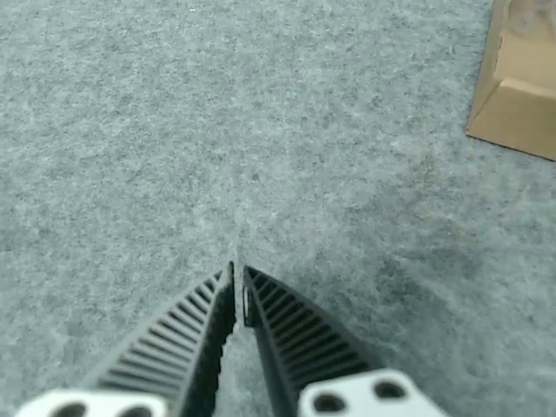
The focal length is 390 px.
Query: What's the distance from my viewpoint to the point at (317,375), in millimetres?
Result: 82 millimetres
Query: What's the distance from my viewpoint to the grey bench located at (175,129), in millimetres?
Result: 213 millimetres
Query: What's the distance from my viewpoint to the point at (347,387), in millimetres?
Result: 73 millimetres
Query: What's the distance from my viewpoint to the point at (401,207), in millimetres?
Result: 185 millimetres
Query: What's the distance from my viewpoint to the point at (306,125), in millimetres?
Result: 208 millimetres
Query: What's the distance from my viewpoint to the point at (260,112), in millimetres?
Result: 214 millimetres
